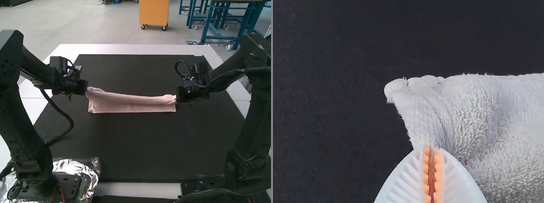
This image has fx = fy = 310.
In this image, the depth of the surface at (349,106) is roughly 0.214 meters.
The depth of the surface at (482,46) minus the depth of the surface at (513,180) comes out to 0.108 meters.
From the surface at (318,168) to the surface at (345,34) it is 0.110 meters.
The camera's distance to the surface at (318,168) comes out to 0.194 meters.
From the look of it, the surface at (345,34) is 0.241 meters from the camera.
